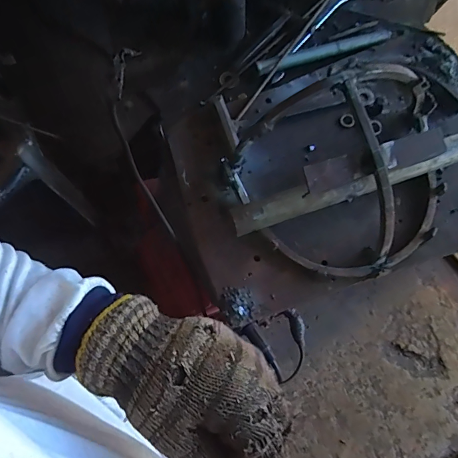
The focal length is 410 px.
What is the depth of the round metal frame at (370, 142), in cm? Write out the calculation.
Edges: (340, 71), (340, 278)
Actual size ~ 22.1 cm
Size in pixels = 278 - 71 = 207 px
Depth = focal length * actual size / size in pixels = 410 * 22.1 / 207 = 43.8 cm
